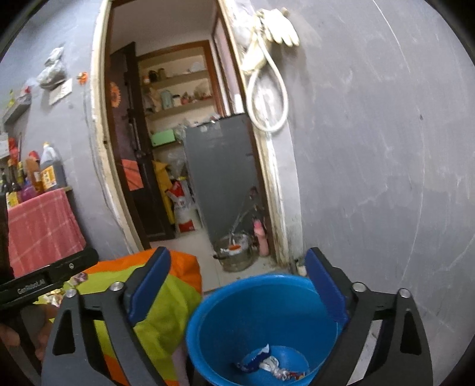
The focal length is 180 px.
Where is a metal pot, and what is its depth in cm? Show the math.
Position in the image: (236, 260)
Endpoints: (213, 257), (251, 249)
Size in pixels = √((251 − 213)² + (257 − 249)²) = 39 px
True size ≈ 22.1 cm
Depth = focal length × true size / size in pixels = 180 × 22.1 / 39 = 102.0 cm
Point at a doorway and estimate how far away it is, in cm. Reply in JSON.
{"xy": [183, 131], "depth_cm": 101.2}
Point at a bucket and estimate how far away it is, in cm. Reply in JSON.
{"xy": [279, 311], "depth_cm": 36.1}
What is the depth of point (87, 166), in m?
0.605
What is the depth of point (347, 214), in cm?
52.7
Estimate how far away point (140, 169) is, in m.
1.402
